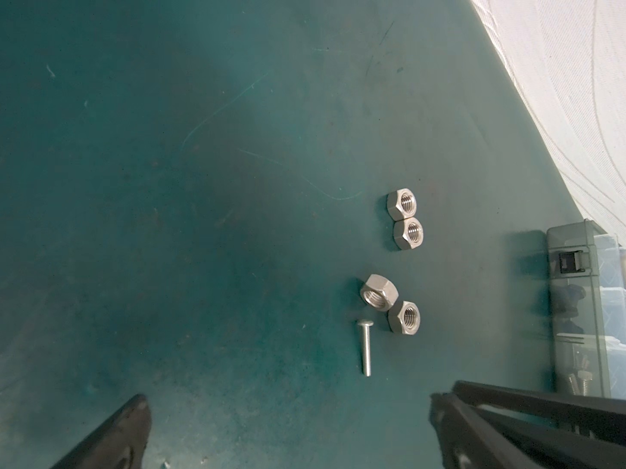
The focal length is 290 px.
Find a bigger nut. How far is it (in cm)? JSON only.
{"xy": [380, 293], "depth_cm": 19.9}
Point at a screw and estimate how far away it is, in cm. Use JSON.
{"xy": [363, 324], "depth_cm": 20.9}
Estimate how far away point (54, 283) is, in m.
0.13
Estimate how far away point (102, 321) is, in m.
0.13
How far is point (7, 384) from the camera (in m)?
0.11
